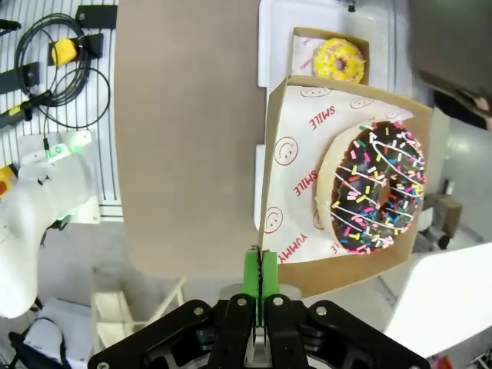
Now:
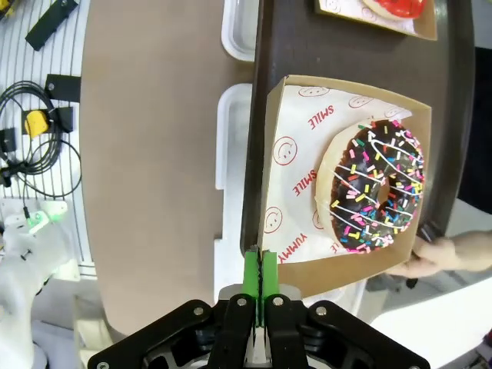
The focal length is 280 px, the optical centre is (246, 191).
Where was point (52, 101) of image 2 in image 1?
[83, 29]
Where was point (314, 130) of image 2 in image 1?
moved
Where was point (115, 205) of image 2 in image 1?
[148, 111]
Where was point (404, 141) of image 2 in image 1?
moved
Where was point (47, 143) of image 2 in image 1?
[73, 72]
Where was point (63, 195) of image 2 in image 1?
[87, 125]
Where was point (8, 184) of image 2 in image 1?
[28, 119]
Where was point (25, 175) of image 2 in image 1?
[47, 108]
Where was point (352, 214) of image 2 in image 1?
moved
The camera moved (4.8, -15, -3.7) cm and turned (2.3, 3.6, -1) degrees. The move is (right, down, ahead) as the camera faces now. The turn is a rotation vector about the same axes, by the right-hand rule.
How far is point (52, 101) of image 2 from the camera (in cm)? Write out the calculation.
Same point in image 1: (83, 29)
Lens distortion: too large to triangulate
Estimated depth ≈ 51.5 cm
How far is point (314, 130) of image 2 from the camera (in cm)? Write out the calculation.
Same point in image 1: it moved, so can't triangulate
Estimated depth ≈ 18.1 cm
